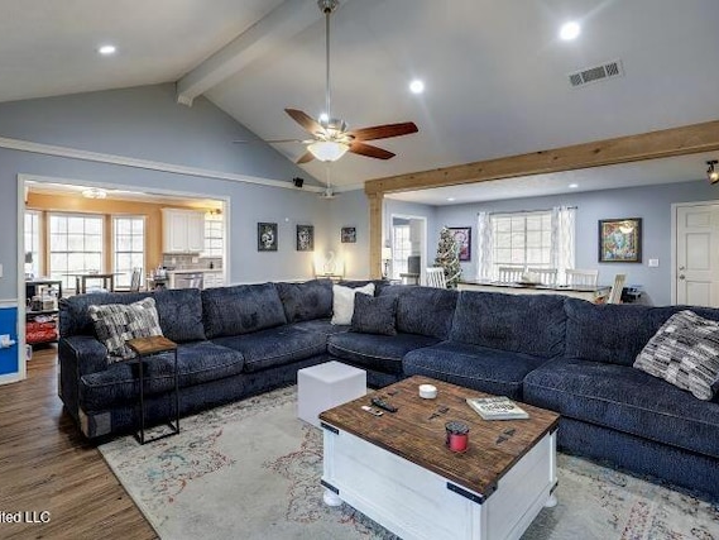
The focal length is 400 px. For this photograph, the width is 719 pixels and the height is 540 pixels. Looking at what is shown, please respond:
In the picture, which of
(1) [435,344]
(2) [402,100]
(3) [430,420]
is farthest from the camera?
(2) [402,100]

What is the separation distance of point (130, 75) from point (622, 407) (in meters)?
5.38

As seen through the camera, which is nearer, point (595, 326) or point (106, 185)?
point (595, 326)

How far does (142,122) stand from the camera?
4.95 m

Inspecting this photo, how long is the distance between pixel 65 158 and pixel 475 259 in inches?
297

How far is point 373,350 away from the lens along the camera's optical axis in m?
3.65

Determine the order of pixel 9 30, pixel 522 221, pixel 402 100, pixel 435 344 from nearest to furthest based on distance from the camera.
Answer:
pixel 9 30, pixel 435 344, pixel 402 100, pixel 522 221

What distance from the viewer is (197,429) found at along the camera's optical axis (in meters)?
2.97

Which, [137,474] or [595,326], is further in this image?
[595,326]

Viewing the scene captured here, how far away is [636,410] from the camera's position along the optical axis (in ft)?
7.70

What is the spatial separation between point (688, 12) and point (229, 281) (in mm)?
5628

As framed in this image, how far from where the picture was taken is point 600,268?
7.46 m

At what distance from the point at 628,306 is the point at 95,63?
5.03m

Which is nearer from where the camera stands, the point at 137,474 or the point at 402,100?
the point at 137,474

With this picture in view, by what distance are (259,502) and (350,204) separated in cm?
563

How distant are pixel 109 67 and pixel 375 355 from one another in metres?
3.82

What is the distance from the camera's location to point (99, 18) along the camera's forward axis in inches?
111

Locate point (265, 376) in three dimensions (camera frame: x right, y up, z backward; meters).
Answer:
(-0.87, -0.98, -3.67)

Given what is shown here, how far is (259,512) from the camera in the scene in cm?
204

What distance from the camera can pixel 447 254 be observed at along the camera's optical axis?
854cm

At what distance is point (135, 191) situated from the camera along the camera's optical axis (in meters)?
4.98

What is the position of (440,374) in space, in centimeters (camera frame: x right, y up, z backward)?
(63, -82, -316)

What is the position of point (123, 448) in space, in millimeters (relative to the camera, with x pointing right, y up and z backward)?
(-1611, -1213, -2664)
